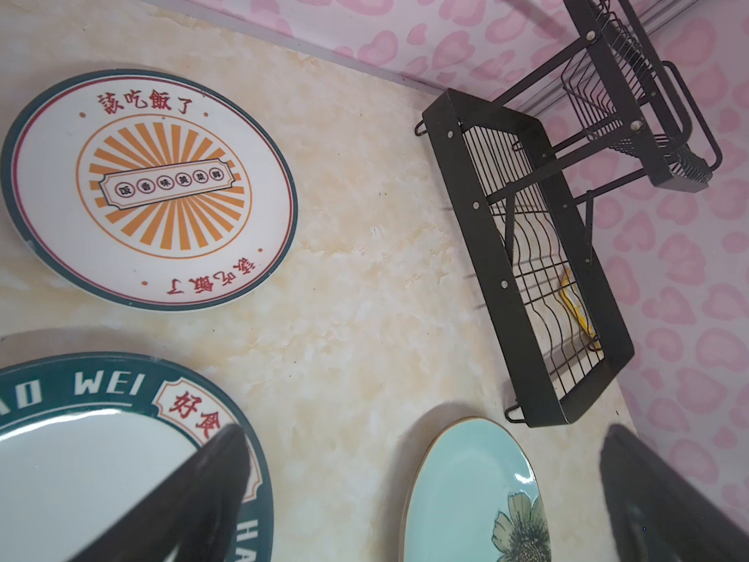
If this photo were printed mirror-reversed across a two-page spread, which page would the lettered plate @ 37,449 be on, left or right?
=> right
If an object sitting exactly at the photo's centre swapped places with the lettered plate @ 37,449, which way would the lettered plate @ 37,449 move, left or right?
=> right
